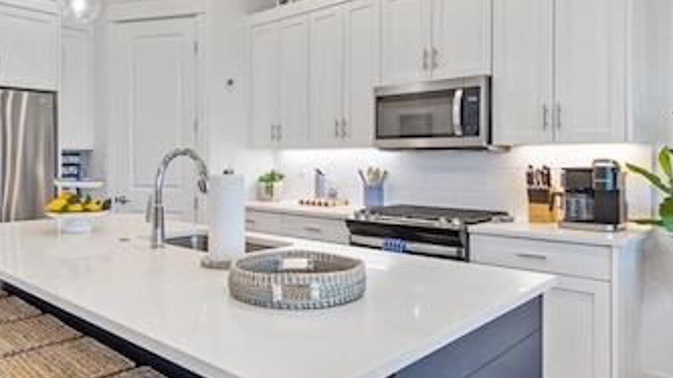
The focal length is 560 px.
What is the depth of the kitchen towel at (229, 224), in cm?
188.4
